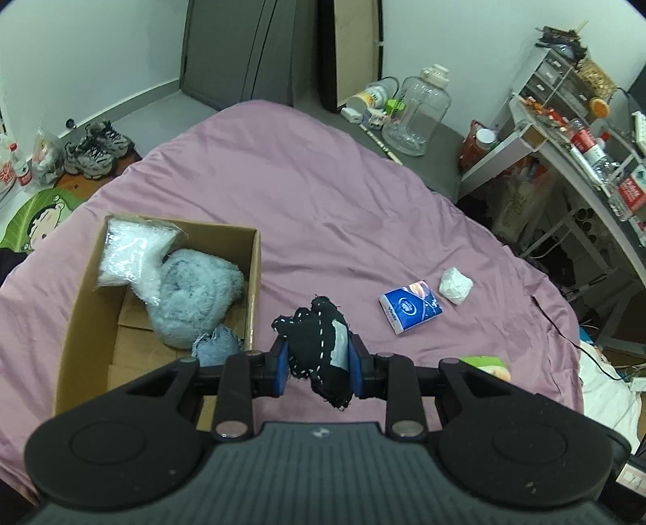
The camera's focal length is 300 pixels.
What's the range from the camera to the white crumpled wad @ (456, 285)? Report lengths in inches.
The camera is 15.4in from the white crumpled wad @ (456, 285).
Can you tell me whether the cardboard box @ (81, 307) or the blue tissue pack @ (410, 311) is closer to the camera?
The cardboard box, I think.
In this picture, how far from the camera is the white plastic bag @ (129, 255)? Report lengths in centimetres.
Around 21.9cm.
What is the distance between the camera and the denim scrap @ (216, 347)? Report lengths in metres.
About 0.244m.
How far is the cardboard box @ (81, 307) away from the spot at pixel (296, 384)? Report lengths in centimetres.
Roughly 21.8cm.
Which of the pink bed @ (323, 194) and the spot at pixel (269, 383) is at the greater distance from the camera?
The pink bed @ (323, 194), by depth.
